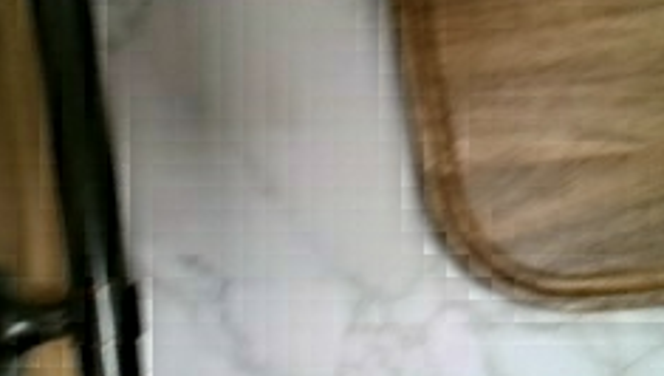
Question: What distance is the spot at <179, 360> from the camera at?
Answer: ~38.4 centimetres.

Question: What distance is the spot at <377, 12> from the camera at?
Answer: ~38.6 centimetres.

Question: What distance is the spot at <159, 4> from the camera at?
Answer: ~39.3 centimetres.

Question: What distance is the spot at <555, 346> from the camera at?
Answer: ~37.6 centimetres.

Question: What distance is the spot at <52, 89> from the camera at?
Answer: ~30.2 centimetres.

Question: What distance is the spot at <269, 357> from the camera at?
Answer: ~38.2 centimetres.

